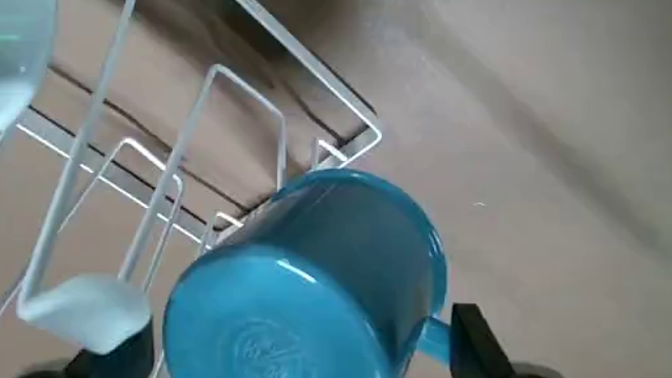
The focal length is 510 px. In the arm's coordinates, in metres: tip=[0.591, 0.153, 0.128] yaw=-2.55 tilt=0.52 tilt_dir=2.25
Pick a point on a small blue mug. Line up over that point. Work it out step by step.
Small blue mug: pixel (303, 317)
Spot straight below the gripper: (304, 311)
Gap right in the image ~ 0.001 m
Gap up in the image ~ 0.027 m
Image right, in the arm's axes = (cos(yaw), sin(yaw)) = (cos(-2.55), sin(-2.55)) = (-0.830, -0.558)
Image up, in the arm's axes = (-sin(yaw), cos(yaw)) = (0.558, -0.830)
Move = gap right * image right + gap up * image up = 0.001 * (-0.830, -0.558) + 0.027 * (0.558, -0.830) = (0.014, -0.023) m
Goal = tip + move = (0.591, 0.153) + (0.014, -0.023) = (0.605, 0.130) m
Distance to move = sqrt(0.014**2 + (-0.023)**2) = 0.027 m
Lined up before the move (within 0.02 m)? 0.027 >= 0.02, so no
